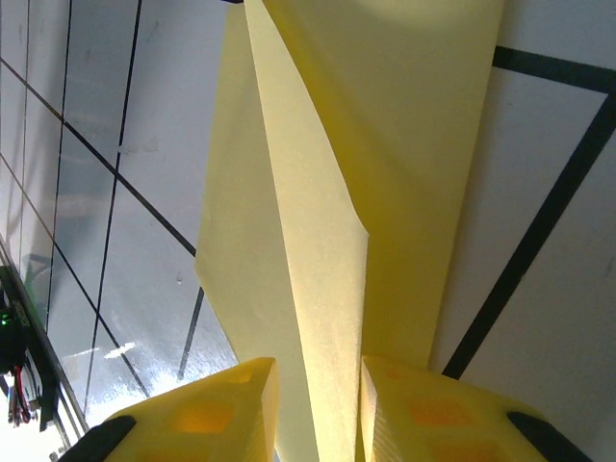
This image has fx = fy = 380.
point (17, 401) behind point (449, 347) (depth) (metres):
0.278
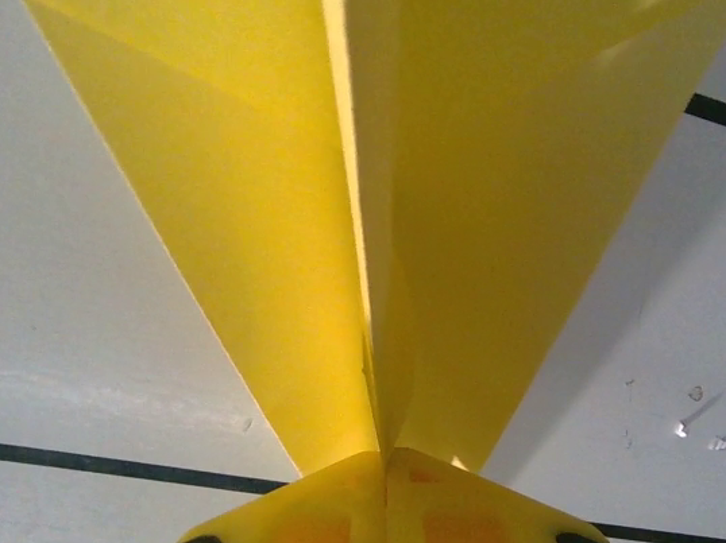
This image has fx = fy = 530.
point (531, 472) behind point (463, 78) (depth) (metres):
0.030
